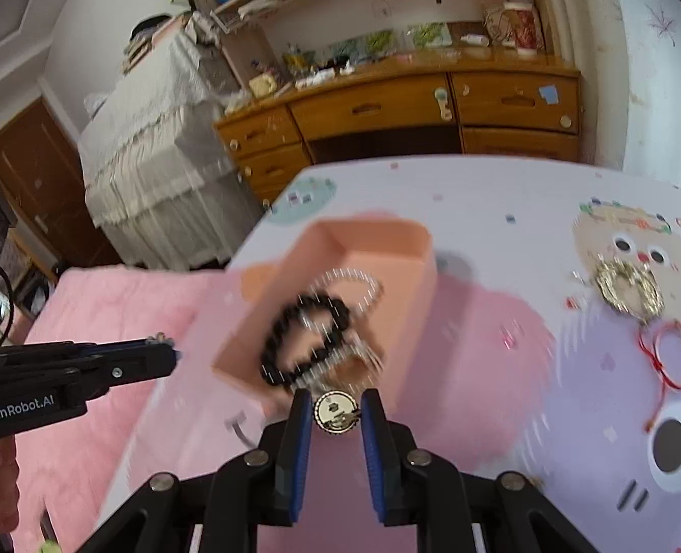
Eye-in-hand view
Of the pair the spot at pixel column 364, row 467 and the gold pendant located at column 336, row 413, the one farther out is the spot at pixel column 364, row 467.
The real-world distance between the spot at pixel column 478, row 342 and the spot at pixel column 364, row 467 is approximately 12.1 cm.
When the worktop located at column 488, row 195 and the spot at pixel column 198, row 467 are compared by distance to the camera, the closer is the spot at pixel column 198, row 467.
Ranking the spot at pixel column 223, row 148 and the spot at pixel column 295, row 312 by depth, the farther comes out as the spot at pixel column 223, row 148.
